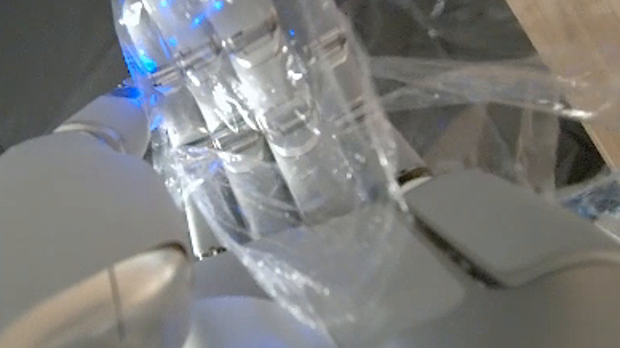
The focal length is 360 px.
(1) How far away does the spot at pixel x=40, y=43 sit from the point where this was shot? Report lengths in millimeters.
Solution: approx. 532 mm
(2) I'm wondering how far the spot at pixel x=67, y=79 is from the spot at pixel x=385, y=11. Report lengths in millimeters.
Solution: approx. 534 mm
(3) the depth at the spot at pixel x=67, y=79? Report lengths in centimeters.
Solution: approx. 54.8 cm
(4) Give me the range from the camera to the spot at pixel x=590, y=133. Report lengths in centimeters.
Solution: approx. 53.5 cm
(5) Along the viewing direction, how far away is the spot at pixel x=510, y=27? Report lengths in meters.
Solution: approx. 0.518 m
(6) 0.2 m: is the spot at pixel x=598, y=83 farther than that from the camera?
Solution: yes
